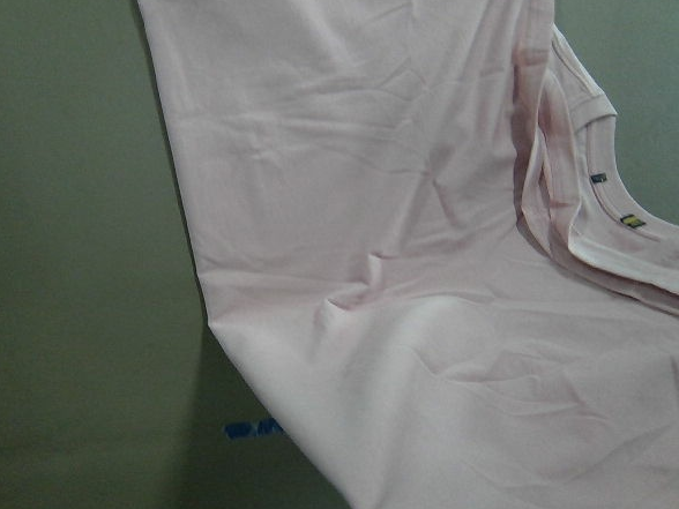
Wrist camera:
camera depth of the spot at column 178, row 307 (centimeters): 36.5
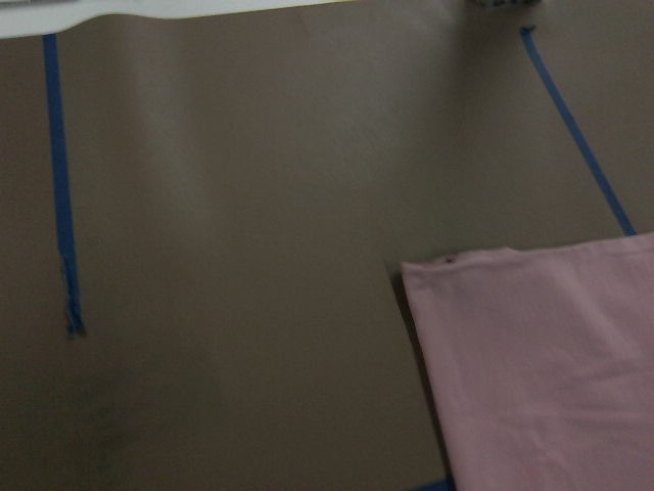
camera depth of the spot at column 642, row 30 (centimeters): 45.8
